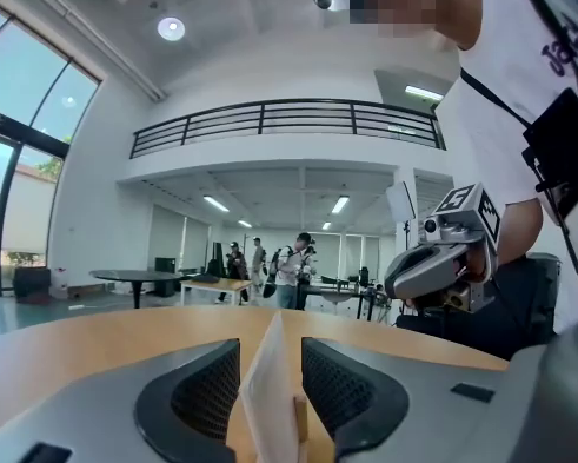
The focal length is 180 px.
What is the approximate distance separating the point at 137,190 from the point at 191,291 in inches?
115.88

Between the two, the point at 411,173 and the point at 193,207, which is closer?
the point at 411,173

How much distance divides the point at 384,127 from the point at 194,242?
584.1cm

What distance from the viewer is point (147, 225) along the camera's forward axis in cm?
357.4

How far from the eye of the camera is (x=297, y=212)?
5350mm

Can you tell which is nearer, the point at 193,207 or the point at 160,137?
the point at 160,137

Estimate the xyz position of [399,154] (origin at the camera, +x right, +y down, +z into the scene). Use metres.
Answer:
(1.511, -1.071, 2.223)

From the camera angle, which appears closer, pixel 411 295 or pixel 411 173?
pixel 411 295

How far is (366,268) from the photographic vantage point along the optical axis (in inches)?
205.01

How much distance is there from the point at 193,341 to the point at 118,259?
4.143 m

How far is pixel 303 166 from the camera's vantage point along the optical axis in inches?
105.01

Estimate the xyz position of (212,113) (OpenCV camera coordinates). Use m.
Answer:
(-1.313, -2.165, 2.804)

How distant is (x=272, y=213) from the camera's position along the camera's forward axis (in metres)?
5.323

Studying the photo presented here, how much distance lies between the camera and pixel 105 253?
244.8 centimetres

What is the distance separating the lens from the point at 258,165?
8.419ft

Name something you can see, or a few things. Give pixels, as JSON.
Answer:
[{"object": "card", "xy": [272, 419]}]

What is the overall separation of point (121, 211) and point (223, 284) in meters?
2.782

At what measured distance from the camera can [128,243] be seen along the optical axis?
3.026m
